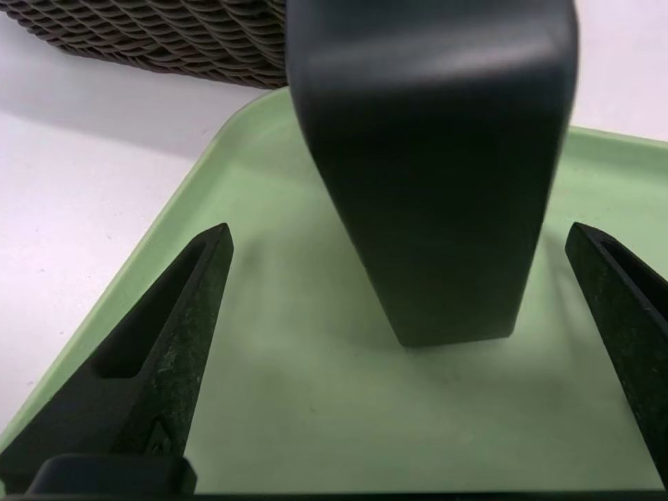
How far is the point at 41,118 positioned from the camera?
24.9 centimetres

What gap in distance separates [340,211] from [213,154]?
0.129m

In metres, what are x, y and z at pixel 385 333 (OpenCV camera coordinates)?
(0.017, 0.027, 0.143)

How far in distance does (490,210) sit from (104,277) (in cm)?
16.4

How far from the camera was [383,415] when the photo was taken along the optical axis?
5.18 inches

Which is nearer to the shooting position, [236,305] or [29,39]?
[236,305]

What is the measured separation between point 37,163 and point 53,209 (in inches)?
1.47

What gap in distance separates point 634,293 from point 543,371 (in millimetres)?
47

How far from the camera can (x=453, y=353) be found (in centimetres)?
13.5

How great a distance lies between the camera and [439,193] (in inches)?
2.62

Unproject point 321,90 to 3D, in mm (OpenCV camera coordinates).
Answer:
(-1, -20, 55)

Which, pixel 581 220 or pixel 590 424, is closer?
pixel 590 424

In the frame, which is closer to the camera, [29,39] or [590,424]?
[590,424]

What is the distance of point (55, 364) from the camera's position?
16.0cm

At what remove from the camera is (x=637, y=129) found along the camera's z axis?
0.159 metres

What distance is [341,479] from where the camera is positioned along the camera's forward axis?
12.6 centimetres

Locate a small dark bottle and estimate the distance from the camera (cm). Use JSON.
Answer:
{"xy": [431, 175], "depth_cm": 6.3}

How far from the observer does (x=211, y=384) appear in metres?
0.149
